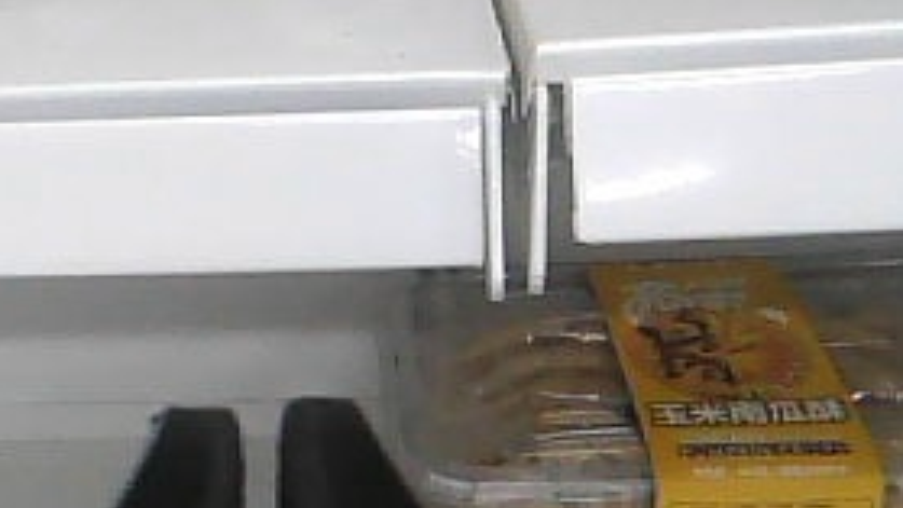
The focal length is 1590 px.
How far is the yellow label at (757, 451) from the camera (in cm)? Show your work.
Actual span ≈ 7.1 cm
Endpoints: (656, 465), (867, 436)
Span in pixels = √((867 − 656)² + (465 − 436)²) = 213 px
Distance = focal length × actual span / span in pixels = 1590 × 7.1 / 213 = 53.0 cm
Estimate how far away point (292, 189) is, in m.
0.287
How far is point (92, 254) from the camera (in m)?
0.291
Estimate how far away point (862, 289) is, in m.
0.632
